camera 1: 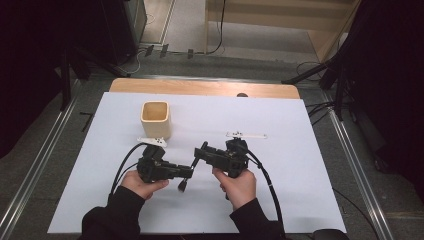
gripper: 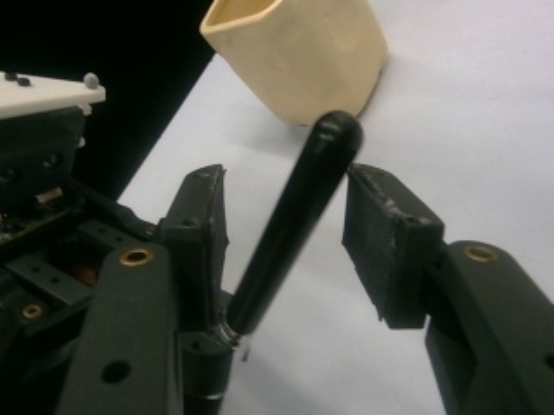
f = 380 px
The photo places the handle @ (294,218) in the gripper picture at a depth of 9.1 centimeters.
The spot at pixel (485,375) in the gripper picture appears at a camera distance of 5.7 centimeters.
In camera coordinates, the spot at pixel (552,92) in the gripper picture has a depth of 21.2 centimeters.
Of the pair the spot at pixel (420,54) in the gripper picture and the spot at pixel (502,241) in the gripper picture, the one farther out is the spot at pixel (420,54) in the gripper picture.
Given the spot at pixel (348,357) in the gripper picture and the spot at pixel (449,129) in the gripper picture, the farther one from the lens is the spot at pixel (449,129) in the gripper picture.
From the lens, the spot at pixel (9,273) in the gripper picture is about 12.6 centimeters away.
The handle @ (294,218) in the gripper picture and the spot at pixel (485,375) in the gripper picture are 4.9 centimeters apart.
